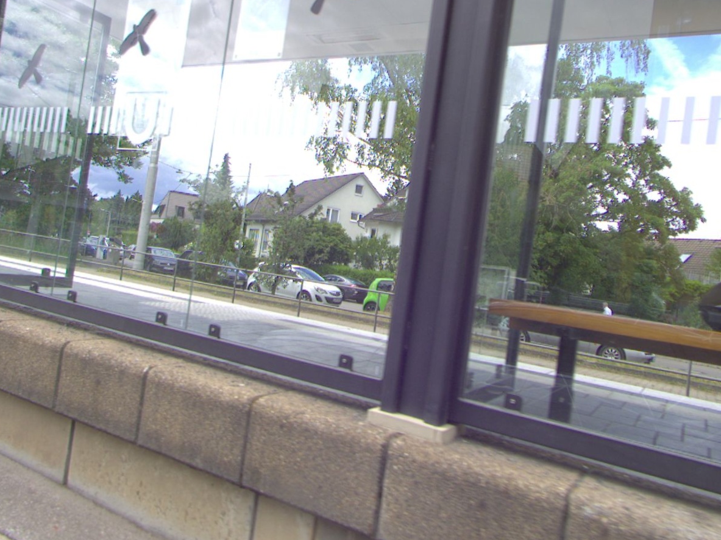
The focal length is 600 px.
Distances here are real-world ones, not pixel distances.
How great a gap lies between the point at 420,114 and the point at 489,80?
0.92 feet

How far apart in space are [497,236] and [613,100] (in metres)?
0.58

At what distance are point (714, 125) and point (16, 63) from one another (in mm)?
25658

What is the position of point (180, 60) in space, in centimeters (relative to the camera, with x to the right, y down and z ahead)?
(-94, -105, 307)

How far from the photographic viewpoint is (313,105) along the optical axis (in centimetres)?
258

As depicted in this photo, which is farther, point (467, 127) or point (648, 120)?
point (467, 127)

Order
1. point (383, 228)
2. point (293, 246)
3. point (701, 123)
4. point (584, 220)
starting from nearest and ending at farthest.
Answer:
point (701, 123) → point (293, 246) → point (584, 220) → point (383, 228)

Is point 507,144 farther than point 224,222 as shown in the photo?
No

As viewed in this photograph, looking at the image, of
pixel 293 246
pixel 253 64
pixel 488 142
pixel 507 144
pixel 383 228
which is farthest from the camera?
pixel 383 228

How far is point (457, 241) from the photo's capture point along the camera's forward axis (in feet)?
7.22

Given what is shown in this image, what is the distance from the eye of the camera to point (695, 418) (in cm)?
947

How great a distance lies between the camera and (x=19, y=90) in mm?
28778

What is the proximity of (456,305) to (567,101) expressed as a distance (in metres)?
0.77

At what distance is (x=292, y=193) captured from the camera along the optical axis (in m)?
18.7

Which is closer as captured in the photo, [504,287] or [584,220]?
[504,287]

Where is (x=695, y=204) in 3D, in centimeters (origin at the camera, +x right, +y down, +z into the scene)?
(105, -20, 191)

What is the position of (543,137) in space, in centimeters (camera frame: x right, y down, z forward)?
(64, -45, 213)

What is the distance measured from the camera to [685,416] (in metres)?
9.48

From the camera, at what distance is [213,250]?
21.2 meters

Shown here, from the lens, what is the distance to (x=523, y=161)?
7.05ft

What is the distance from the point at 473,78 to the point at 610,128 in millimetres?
496

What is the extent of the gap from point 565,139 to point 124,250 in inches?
649

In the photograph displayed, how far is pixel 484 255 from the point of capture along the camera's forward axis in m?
2.21
